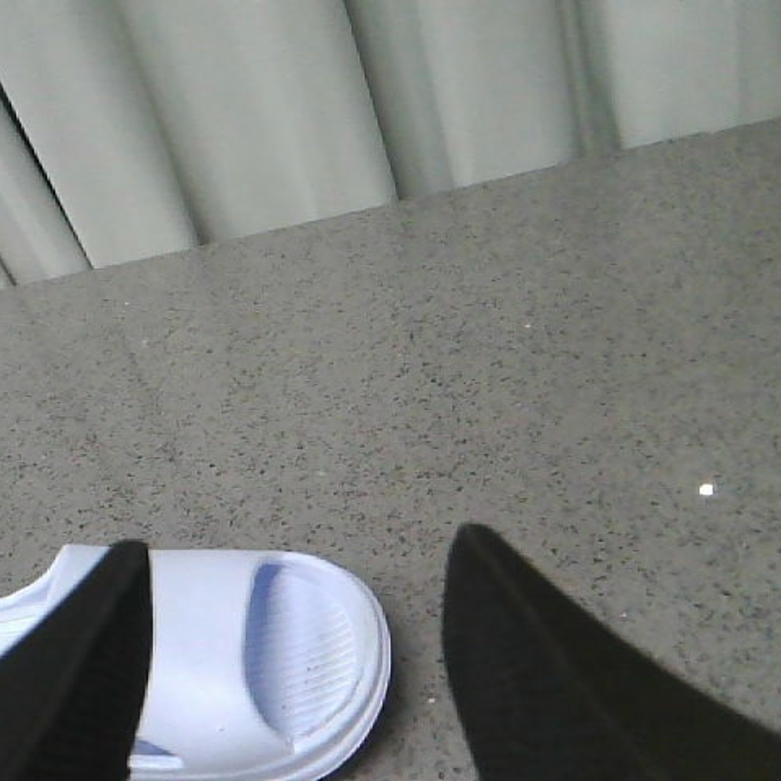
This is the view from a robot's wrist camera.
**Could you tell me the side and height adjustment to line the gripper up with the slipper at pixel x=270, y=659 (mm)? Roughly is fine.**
left: 10 mm / down: 135 mm

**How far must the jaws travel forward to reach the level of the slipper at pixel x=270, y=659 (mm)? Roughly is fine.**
144 mm

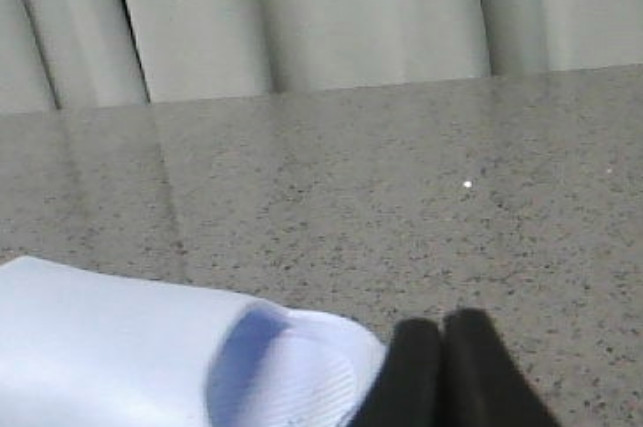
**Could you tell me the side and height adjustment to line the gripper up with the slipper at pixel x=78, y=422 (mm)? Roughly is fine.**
left: 93 mm / down: 73 mm

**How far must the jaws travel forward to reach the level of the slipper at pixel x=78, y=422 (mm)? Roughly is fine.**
85 mm

